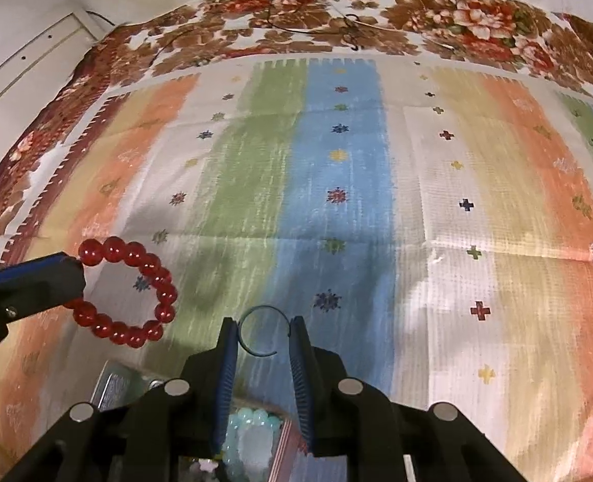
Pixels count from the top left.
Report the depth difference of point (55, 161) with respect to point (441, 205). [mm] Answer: 192
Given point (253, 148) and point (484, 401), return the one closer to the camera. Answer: point (484, 401)
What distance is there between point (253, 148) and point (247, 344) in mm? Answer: 254
